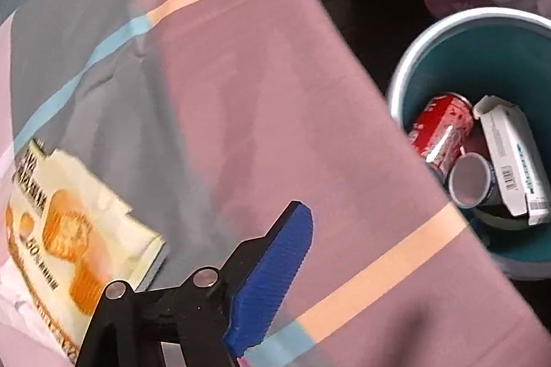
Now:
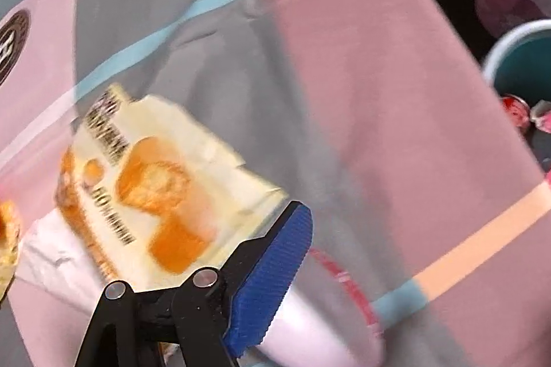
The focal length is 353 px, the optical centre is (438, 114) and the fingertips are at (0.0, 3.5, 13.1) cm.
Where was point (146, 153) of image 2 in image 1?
[60, 205]
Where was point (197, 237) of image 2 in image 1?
[98, 282]
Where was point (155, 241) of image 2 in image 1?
[73, 286]
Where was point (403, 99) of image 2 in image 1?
[280, 128]
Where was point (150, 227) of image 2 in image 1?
[69, 273]
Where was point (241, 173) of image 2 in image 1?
[128, 220]
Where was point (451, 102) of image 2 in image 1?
[333, 125]
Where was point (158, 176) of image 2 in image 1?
[70, 226]
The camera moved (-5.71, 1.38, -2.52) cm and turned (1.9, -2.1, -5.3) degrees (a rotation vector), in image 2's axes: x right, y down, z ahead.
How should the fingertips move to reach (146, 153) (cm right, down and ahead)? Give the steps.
In image 1: (60, 205)
Lens distortion: too large to triangulate
Depth ~ 12.7 cm
Right of the camera ~ -14.1 cm
Down from the camera ~ 1.9 cm
Offset = (right, down, depth) - fingertips = (-14.1, 1.9, 12.7) - (0.0, 3.5, 13.1) = (-14.1, -1.6, -0.4) cm
Between the fingers? no
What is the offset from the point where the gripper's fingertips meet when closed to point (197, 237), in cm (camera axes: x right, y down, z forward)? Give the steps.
In image 1: (98, 282)
Lens distortion: too large to triangulate
Depth ~ 11.8 cm
Right of the camera ~ -10.3 cm
Down from the camera ~ 5.2 cm
Offset = (right, down, depth) - fingertips = (-10.3, 5.2, 11.8) - (0.0, 3.5, 13.1) = (-10.3, 1.7, -1.3) cm
Between the fingers? no
